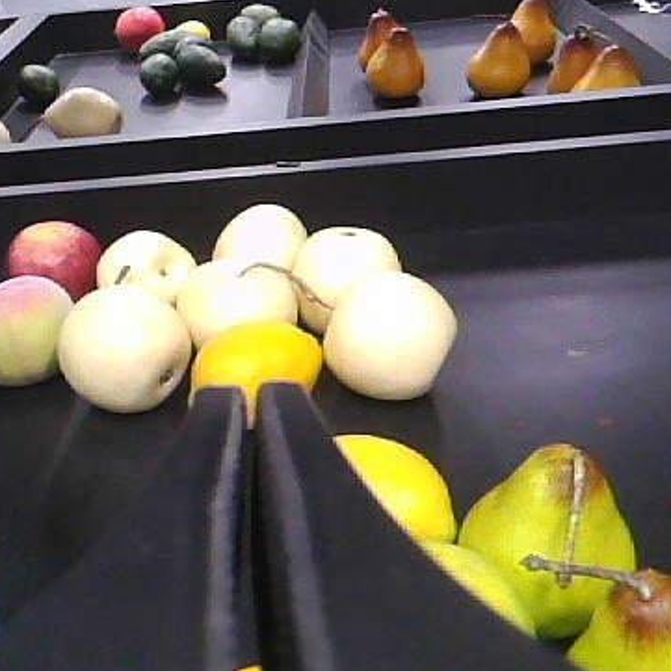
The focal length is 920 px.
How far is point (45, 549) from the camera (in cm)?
50.1
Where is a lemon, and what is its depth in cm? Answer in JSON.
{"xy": [402, 478], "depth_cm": 43.9}
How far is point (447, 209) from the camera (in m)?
0.805
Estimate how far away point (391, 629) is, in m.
0.067
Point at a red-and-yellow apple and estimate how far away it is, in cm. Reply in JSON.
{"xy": [13, 320], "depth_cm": 62.7}
